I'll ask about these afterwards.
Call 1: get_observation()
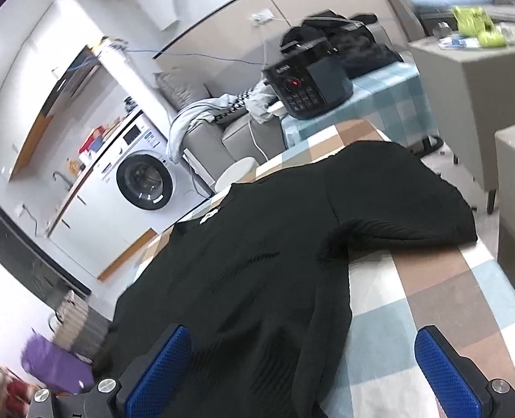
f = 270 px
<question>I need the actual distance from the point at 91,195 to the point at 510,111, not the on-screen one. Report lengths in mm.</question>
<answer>3018mm.</answer>
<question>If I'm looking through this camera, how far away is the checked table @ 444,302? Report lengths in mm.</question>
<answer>185mm.</answer>
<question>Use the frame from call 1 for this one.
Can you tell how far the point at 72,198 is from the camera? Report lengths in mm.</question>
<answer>2433mm.</answer>
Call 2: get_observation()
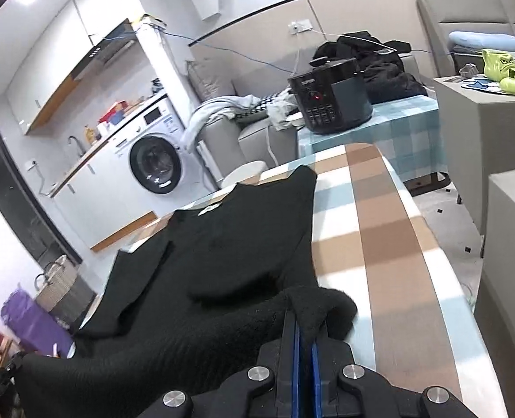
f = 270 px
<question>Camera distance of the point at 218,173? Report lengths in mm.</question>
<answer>2077mm.</answer>
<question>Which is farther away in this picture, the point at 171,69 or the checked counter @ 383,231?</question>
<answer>The point at 171,69.</answer>
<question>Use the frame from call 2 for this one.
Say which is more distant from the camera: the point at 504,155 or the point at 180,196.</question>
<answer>The point at 180,196.</answer>
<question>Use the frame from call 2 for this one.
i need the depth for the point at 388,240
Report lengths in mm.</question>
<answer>303mm.</answer>
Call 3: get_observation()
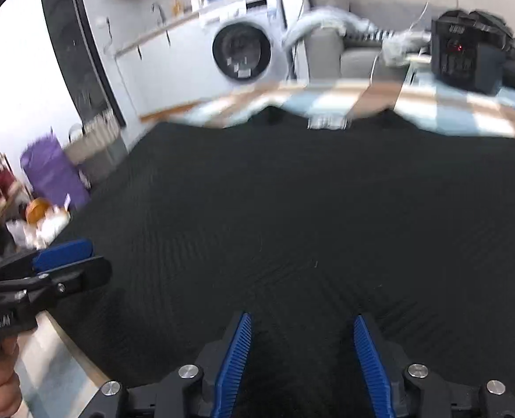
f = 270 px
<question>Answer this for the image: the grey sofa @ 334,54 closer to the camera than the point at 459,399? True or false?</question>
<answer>False.</answer>
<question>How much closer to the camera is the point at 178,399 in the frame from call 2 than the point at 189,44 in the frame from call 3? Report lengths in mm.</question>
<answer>2075mm.</answer>
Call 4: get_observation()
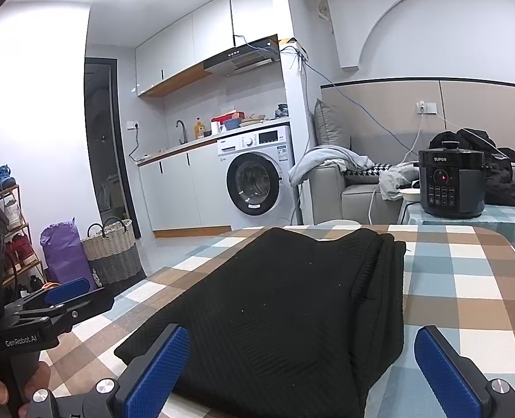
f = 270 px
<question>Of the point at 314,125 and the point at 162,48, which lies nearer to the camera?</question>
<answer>The point at 314,125.</answer>
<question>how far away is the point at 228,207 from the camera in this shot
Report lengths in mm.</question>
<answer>2637mm.</answer>
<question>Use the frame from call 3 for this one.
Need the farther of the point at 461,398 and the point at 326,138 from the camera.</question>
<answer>The point at 326,138.</answer>
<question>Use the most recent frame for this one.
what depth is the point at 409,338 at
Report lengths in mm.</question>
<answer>210mm.</answer>
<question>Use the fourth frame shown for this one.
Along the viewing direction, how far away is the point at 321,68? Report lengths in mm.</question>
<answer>2401mm.</answer>
